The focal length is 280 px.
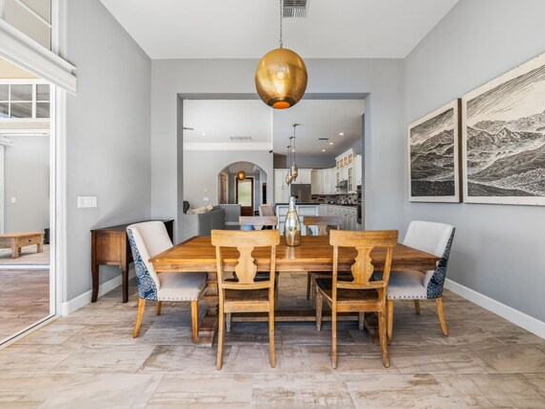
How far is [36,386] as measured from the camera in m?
1.54

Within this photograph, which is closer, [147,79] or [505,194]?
[505,194]

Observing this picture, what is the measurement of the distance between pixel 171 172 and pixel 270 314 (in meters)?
2.97

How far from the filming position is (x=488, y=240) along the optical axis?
2517mm

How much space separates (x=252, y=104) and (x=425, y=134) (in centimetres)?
345

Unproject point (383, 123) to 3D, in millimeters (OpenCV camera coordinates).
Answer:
(1565, -1147, 3939)

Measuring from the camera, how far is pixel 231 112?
20.4 feet

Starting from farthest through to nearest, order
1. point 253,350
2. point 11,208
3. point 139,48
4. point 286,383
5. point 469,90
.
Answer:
point 11,208, point 139,48, point 469,90, point 253,350, point 286,383

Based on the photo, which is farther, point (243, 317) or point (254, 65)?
point (254, 65)

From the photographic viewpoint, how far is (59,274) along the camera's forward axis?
2465 millimetres

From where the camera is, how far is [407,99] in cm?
386

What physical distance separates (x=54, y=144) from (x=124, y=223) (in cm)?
116

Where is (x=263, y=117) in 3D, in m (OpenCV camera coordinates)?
(-0.20, -2.02, 6.48)

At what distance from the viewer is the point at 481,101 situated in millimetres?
2523

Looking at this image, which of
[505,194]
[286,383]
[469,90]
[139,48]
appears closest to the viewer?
[286,383]

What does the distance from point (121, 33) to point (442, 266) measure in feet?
13.4

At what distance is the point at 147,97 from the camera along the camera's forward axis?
12.8 feet

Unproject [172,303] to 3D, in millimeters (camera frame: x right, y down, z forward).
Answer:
(-983, 974, 2773)

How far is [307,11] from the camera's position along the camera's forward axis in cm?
295

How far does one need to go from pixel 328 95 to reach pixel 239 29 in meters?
1.46

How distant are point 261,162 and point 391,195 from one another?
5.92m

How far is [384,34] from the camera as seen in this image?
3.37m

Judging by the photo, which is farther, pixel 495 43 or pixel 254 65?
pixel 254 65
